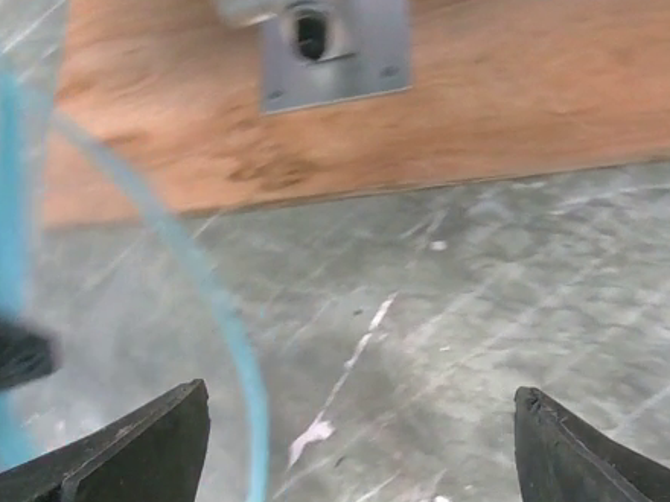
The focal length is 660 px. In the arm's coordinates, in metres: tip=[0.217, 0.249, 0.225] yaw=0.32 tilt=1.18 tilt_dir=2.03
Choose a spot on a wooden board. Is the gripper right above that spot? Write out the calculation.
Wooden board: pixel (577, 75)
Where the gripper would land: (497, 461)
Offset right in the picture ≈ 0.057 m
Offset up in the picture ≈ 0.212 m
Picture right, in the arm's axes = (cos(yaw), sin(yaw)) = (cos(0.32), sin(0.32)) = (0.949, 0.315)
Picture up, in the arm's axes = (-sin(yaw), cos(yaw)) = (-0.315, 0.949)
Move = offset right × picture right + offset up × picture up = 0.057 × (0.949, 0.315) + 0.212 × (-0.315, 0.949) = (-0.013, 0.219) m
New position = tip + move = (0.217, 0.249) + (-0.013, 0.219) = (0.204, 0.468) m
Distance to move = √((-0.013)² + 0.219²) = 0.219 m
Lined up (within 0.02 m)? 0.219 ≥ 0.02, so no
